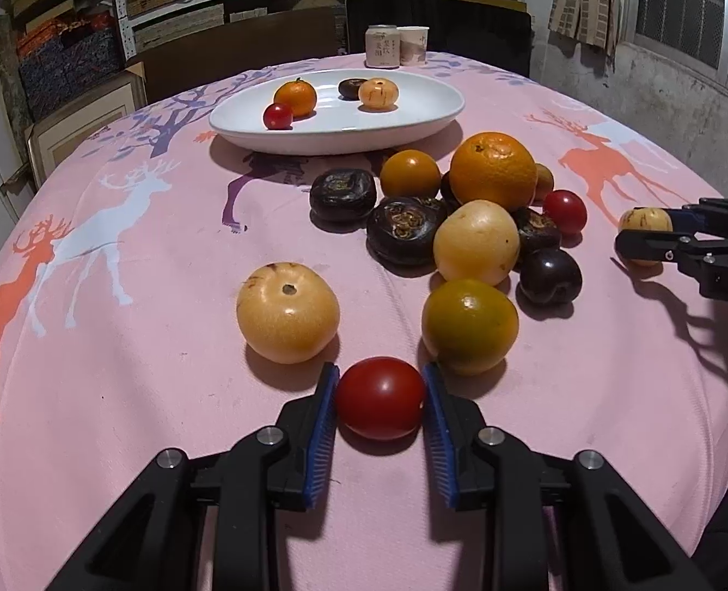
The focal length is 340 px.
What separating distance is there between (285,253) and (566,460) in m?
0.162

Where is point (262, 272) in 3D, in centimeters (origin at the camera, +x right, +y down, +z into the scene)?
(-4.0, -0.9, 12.8)

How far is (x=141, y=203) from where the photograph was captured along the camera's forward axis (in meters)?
0.234

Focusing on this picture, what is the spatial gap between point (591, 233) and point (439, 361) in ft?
0.523

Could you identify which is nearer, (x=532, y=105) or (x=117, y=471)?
(x=117, y=471)

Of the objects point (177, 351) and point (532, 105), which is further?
point (532, 105)

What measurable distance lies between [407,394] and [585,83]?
72.18 inches

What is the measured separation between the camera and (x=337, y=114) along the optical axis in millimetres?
320

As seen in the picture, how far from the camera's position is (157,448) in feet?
0.340

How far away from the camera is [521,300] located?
153 millimetres

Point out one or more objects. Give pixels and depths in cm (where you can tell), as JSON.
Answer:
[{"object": "white plate", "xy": [422, 116]}, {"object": "red tomato", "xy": [379, 397], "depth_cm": 9.9}, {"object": "pink tablecloth", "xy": [112, 369], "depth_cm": 12.7}]

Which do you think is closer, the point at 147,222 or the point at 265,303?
the point at 265,303

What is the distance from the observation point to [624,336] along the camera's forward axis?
131 millimetres

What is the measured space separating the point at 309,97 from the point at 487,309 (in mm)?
298

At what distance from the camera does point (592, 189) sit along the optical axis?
0.742 feet

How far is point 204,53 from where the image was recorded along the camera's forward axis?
97.1cm

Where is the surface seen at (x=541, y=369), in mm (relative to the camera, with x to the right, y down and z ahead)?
(75, 32, 126)

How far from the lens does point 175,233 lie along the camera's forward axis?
7.92 inches
